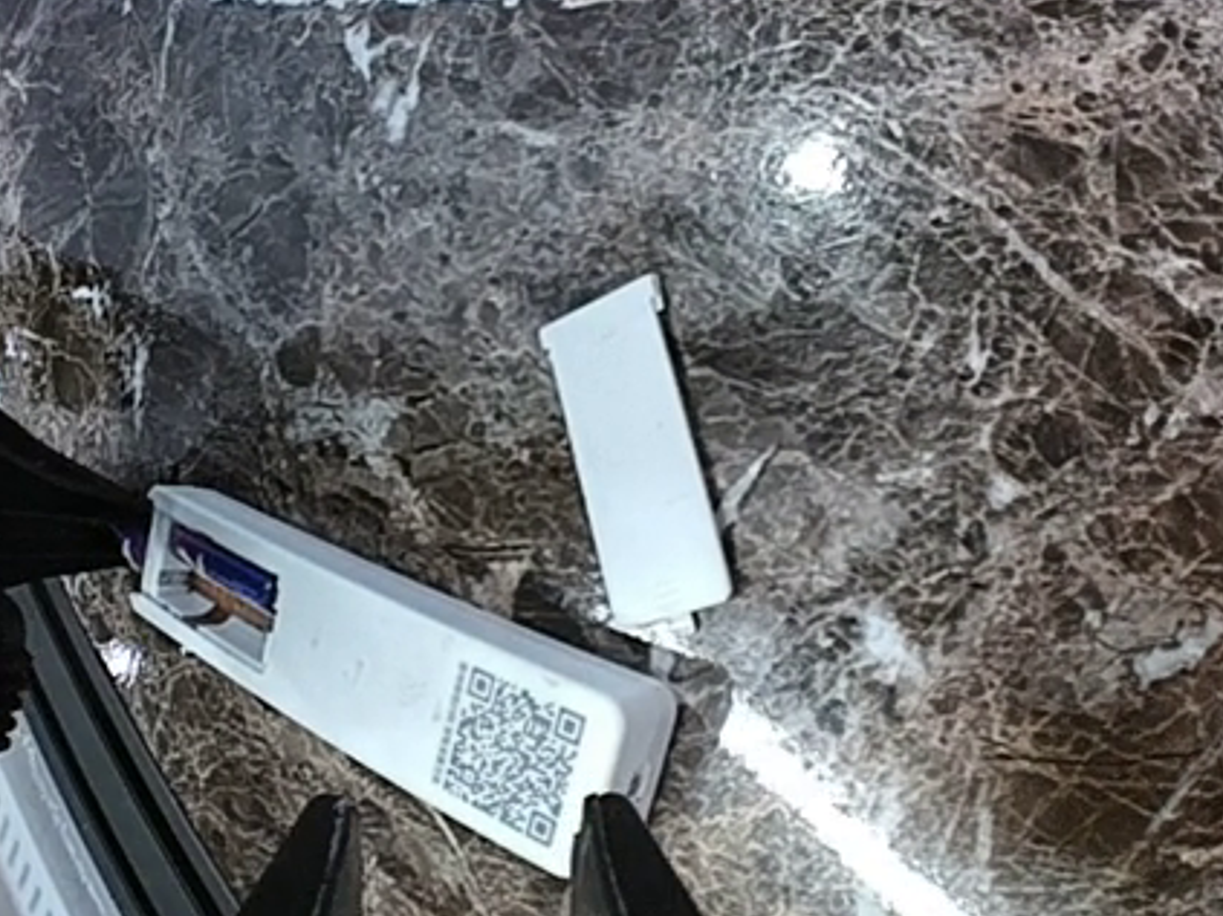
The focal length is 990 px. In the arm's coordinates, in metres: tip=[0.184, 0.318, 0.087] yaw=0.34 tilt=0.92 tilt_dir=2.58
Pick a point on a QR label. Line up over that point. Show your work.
QR label: pixel (510, 744)
Where the gripper would land: (772, 725)
Gap right in the image ≈ -0.039 m
Gap up in the image ≈ -0.003 m
Image right, in the arm's axes = (cos(yaw), sin(yaw)) = (cos(0.34), sin(0.34)) = (0.943, 0.333)
Image up, in the arm's axes = (-sin(yaw), cos(yaw)) = (-0.333, 0.943)
Move = gap right · image right + gap up · image up = -0.039 · (0.943, 0.333) + (-0.003) · (-0.333, 0.943) = (-0.036, -0.016) m
New position = tip + move = (0.184, 0.318) + (-0.036, -0.016) = (0.148, 0.302) m
Distance to move = √((-0.036)² + (-0.016)²) = 0.039 m
Lined up before moving (within 0.02 m)? 0.039 ≥ 0.02, so no
